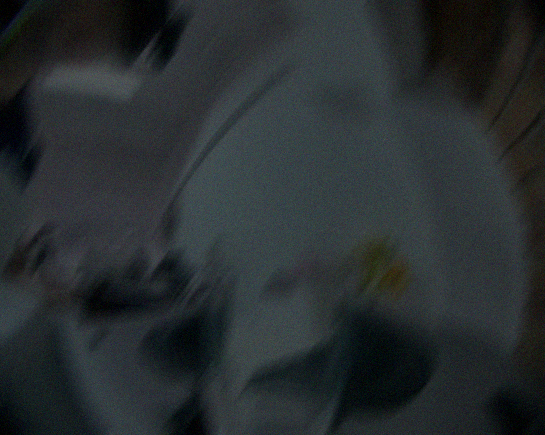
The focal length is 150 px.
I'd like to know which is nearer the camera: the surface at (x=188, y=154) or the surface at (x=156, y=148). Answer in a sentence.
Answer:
The surface at (x=188, y=154) is closer to the camera.
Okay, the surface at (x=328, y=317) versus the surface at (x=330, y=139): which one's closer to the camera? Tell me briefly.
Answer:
The surface at (x=328, y=317), by the look of it.
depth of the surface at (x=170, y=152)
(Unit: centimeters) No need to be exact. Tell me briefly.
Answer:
Estimated at 269 cm.
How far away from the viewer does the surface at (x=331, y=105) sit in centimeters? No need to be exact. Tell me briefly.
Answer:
Around 47 cm.
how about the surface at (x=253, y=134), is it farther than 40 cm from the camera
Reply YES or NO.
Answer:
YES
